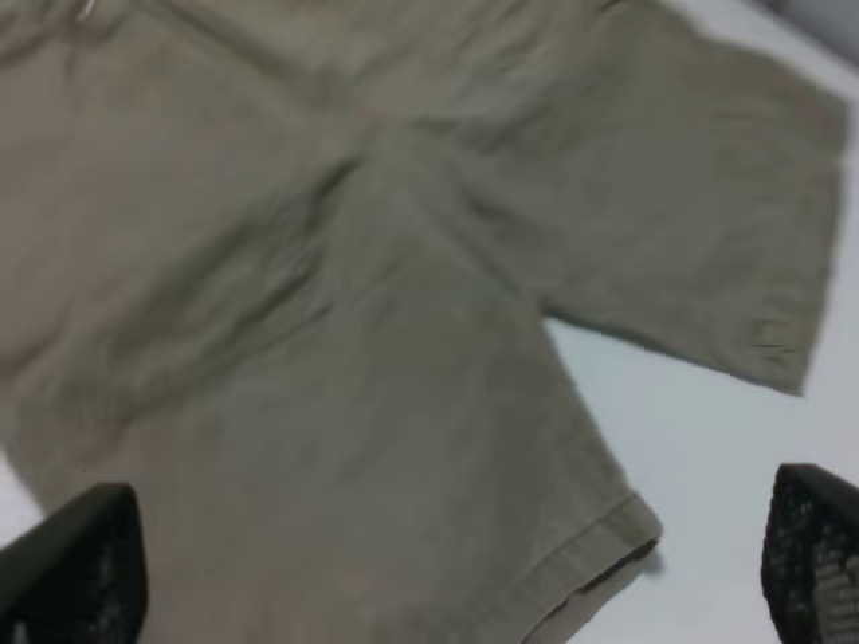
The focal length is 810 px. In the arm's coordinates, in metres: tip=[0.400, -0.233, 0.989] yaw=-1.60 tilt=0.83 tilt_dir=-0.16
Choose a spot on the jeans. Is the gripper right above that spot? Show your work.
Jeans: at (336, 336)
Spot straight below the gripper: (353, 640)
Offset right in the image ≈ -0.013 m
Offset up in the image ≈ 0.140 m
Image right, in the arm's axes = (cos(yaw), sin(yaw)) = (cos(-1.60), sin(-1.60)) = (-0.029, -1.000)
Image up, in the arm's axes = (-sin(yaw), cos(yaw)) = (1.000, -0.029)
Move = offset right * image right + offset up * image up = -0.013 * (-0.029, -1.000) + 0.140 * (1.000, -0.029) = (0.140, 0.009) m
Goal = tip + move = (0.400, -0.233) + (0.140, 0.009) = (0.540, -0.224) m
Length of the move = sqrt(0.140^2 + 0.009^2) = 0.140 m
Lined up (within 0.02 m)? 0.140 >= 0.02, so no
